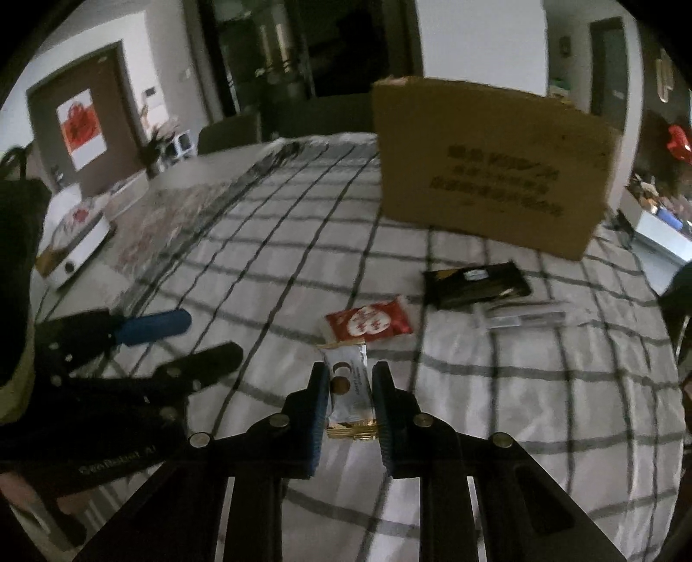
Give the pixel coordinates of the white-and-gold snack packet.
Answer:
(348, 389)

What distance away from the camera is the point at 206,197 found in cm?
44.1

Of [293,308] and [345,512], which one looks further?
[293,308]

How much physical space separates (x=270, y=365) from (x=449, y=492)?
0.505 ft

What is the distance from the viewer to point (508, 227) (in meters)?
0.221

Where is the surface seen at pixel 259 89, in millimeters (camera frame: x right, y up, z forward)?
(-614, 1408, 1312)

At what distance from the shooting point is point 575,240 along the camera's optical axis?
18.8cm

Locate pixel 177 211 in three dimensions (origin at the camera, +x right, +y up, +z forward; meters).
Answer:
(-0.345, 0.172, 0.430)

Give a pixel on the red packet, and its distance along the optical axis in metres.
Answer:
(372, 322), 0.173 metres

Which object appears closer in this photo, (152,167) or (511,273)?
(511,273)

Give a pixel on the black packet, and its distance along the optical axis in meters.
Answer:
[476,283], 0.195 meters

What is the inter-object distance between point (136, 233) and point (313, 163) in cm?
40.5

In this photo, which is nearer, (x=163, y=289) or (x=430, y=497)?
(x=430, y=497)

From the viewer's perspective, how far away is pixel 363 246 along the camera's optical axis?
0.848 ft

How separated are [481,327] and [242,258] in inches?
9.51

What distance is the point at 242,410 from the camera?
0.516 ft

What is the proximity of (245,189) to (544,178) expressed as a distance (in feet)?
1.443

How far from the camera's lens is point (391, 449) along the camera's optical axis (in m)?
0.070

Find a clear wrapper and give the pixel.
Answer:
(526, 318)

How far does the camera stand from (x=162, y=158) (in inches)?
62.79

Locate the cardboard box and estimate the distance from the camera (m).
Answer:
(489, 164), 0.186 m

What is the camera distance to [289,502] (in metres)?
0.115
